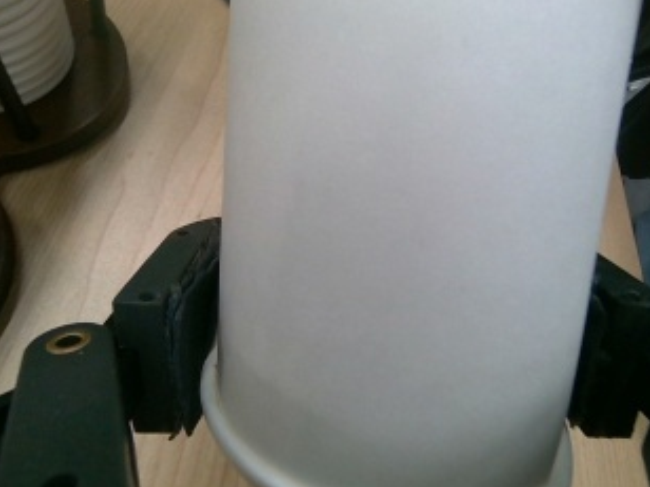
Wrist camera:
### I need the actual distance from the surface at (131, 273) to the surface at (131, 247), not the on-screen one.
1.1 centimeters

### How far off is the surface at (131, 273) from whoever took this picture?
17.2 centimeters

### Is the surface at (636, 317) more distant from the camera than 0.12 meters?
no

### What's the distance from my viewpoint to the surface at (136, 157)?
19.7 centimeters

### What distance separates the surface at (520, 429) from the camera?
6.5 centimeters

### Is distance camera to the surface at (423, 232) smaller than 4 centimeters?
no

